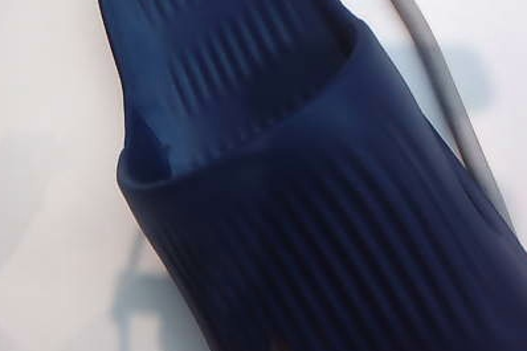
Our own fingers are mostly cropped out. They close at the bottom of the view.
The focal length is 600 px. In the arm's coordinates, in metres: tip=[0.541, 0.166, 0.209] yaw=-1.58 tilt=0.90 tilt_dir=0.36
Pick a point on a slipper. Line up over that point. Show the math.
Slipper: pixel (340, 258)
Spot straight below the gripper: (288, 321)
Gap right in the image: about 0.018 m
Gap up in the image: about 0.018 m
Image right, in the arm's axes = (cos(yaw), sin(yaw)) = (cos(-1.58), sin(-1.58)) = (-0.009, -1.000)
Image up, in the arm's axes = (-sin(yaw), cos(yaw)) = (1.000, -0.009)
Move = gap right * image right + gap up * image up = 0.018 * (-0.009, -1.000) + 0.018 * (1.000, -0.009) = (0.018, -0.018) m
Target = tip + move = (0.541, 0.166) + (0.018, -0.018) = (0.559, 0.148) m
Length of the move = sqrt(0.018^2 + (-0.018)^2) = 0.025 m
Lined up before moving (within 0.02 m)? 0.025 >= 0.02, so no
